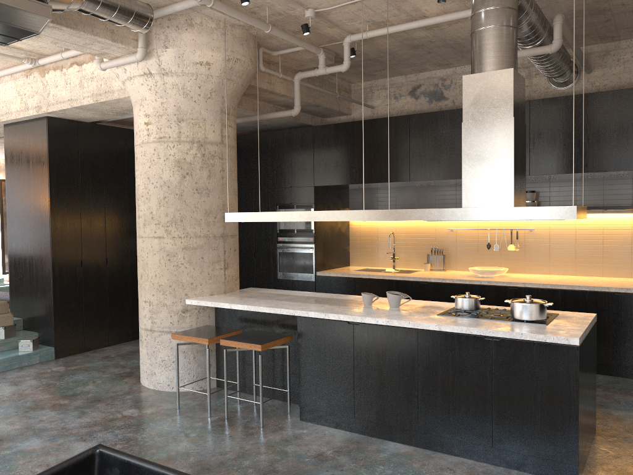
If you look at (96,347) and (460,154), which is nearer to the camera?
(460,154)

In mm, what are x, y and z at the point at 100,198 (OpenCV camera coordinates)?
(-2907, -520, 7376)

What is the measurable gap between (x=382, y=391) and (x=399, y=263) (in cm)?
412

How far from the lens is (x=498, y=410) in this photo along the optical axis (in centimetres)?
376

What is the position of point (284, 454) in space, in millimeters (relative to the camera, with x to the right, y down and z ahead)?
(-234, 1594, 4021)

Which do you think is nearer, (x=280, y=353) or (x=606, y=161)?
(x=280, y=353)

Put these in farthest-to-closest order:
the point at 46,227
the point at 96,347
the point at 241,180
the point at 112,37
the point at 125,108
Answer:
1. the point at 241,180
2. the point at 96,347
3. the point at 46,227
4. the point at 125,108
5. the point at 112,37

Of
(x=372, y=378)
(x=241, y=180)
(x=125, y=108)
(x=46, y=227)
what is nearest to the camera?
(x=372, y=378)

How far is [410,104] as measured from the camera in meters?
8.03

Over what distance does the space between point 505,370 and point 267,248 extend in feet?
16.5

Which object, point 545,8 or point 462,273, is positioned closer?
point 545,8

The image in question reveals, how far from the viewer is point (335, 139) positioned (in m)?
7.55

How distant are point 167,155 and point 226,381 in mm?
2280

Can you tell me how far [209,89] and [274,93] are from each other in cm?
166

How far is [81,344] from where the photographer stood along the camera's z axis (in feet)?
23.5

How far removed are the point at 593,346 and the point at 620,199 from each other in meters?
3.21

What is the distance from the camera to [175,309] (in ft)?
18.0

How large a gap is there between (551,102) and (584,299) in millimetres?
2184

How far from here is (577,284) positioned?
6.11 m

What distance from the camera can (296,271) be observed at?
800 cm

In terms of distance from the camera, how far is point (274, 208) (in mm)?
8175

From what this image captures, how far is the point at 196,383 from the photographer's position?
18.2ft

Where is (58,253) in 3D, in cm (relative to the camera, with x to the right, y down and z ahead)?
(-324, 21, 688)
